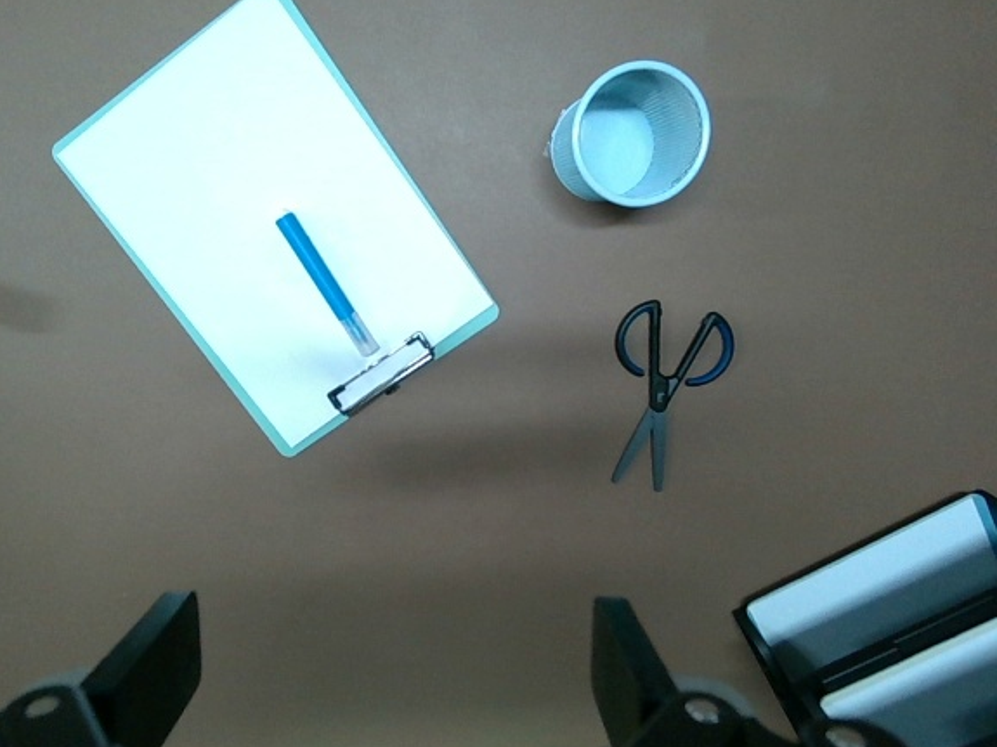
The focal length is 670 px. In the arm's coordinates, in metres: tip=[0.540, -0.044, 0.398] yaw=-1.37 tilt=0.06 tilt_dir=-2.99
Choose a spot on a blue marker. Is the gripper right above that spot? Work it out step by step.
Blue marker: at (290, 227)
Going straight down, the gripper lands at: (429, 359)
Offset right in the image ≈ -0.106 m
Offset up in the image ≈ 0.107 m
Image right, in the arm's axes = (cos(yaw), sin(yaw)) = (cos(-1.37), sin(-1.37)) = (0.199, -0.980)
Image up, in the arm's axes = (-sin(yaw), cos(yaw)) = (0.980, 0.199)
Move = offset right × image right + offset up × image up = -0.106 × (0.199, -0.980) + 0.107 × (0.980, 0.199) = (0.084, 0.125) m
Goal = tip + move = (0.540, -0.044) + (0.084, 0.125) = (0.624, 0.081) m
Distance to move = √(0.084² + 0.125²) = 0.151 m
Lined up (within 0.02 m)? 0.151 ≥ 0.02, so no
